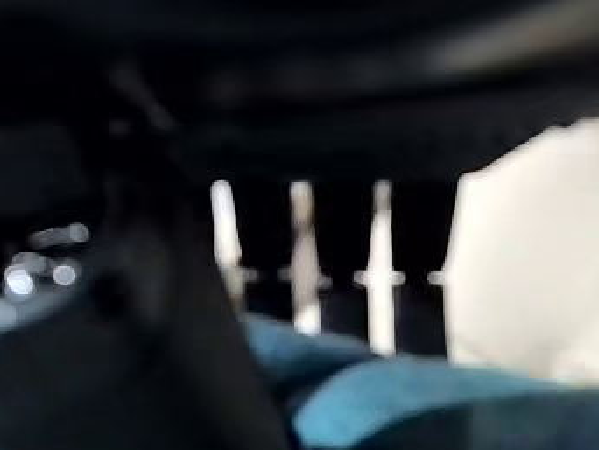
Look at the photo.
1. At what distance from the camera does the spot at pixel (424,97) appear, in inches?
2.2
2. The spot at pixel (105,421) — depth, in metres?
0.063
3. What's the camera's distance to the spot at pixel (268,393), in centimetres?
8.2
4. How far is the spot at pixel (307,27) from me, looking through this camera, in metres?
0.050
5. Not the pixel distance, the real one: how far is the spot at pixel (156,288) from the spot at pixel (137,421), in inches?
0.7
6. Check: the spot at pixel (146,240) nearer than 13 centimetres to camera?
Yes.
